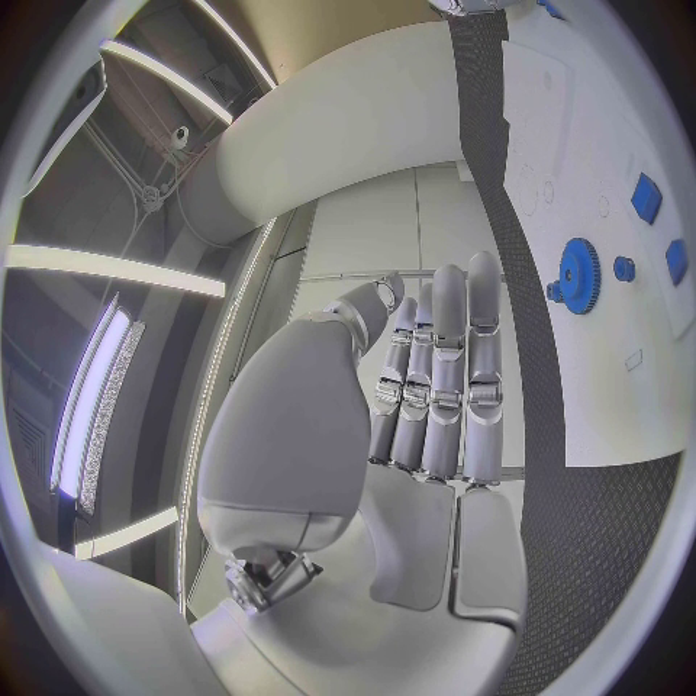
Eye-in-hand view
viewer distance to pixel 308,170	114.8 cm.
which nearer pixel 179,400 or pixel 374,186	Pixel 179,400.
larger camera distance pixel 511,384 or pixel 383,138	Pixel 383,138.
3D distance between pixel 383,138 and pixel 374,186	43.0 cm.
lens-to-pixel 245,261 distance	145.2 cm.
